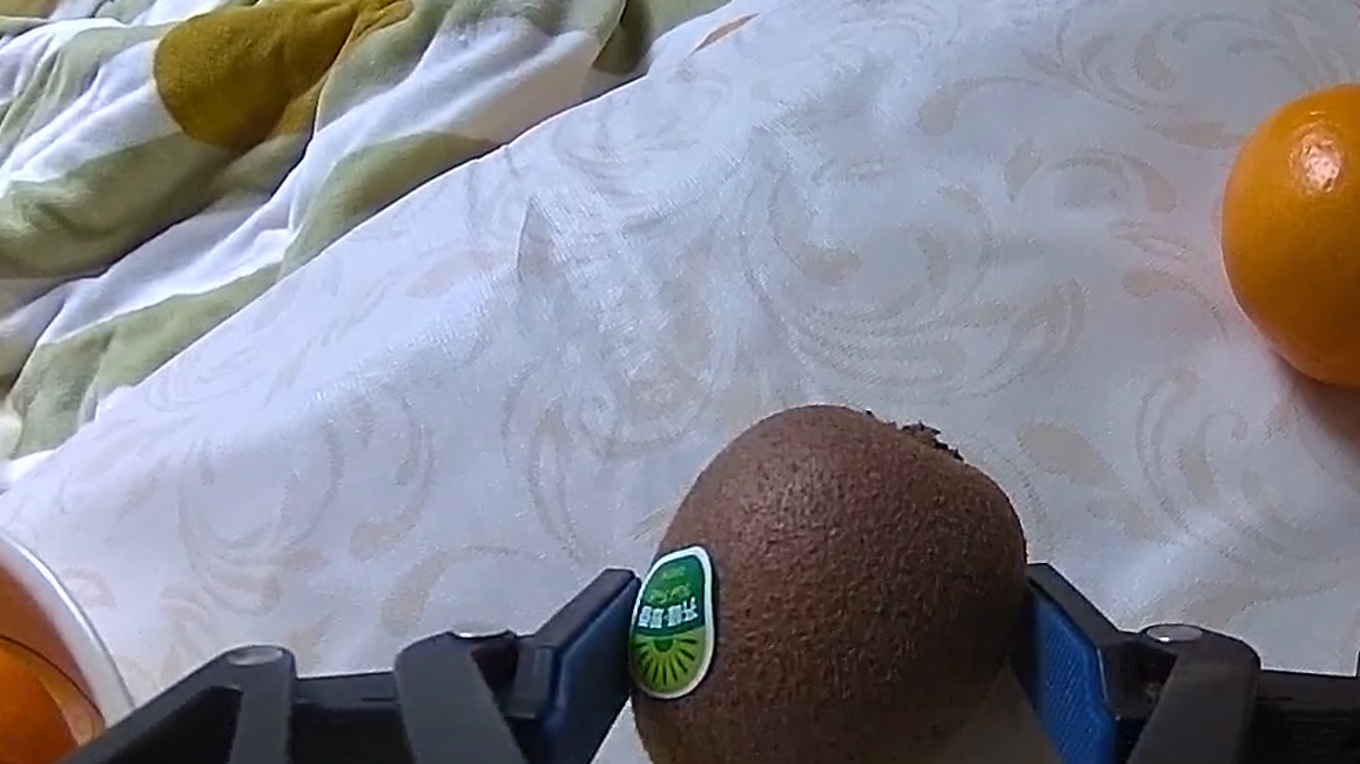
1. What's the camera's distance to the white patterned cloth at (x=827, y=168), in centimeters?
21.3 centimeters
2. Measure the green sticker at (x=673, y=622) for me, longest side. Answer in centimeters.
2.0 centimeters
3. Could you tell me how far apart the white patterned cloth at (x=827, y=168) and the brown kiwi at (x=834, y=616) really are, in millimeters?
113 millimeters
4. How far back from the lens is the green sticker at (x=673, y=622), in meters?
0.130 meters
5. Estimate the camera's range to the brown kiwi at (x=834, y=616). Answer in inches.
5.0 inches
